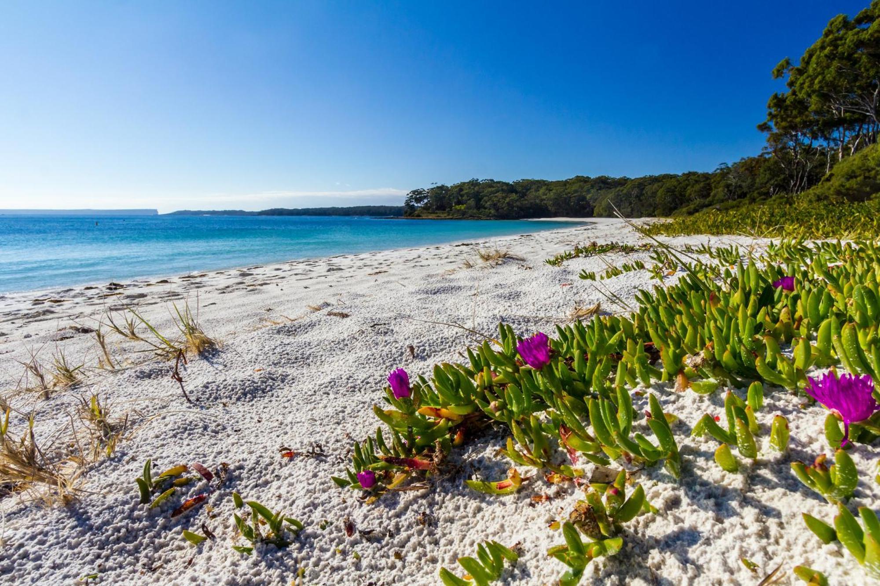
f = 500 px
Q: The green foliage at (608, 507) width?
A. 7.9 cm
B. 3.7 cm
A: A.
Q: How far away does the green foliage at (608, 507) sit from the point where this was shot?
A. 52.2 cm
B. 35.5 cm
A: A.
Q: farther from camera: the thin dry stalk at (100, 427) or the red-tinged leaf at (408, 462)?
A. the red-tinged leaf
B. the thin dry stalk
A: B.
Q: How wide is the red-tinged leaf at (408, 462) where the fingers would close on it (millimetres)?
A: 13 mm.
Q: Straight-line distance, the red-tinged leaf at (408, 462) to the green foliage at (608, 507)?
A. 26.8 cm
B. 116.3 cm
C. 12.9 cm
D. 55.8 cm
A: A.
